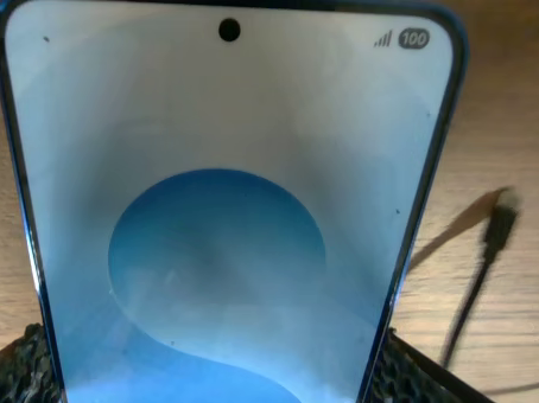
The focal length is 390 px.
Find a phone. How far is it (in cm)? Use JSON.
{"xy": [227, 125], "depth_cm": 6.6}
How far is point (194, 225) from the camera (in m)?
0.074
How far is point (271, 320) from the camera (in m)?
0.082
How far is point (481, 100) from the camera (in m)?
0.151
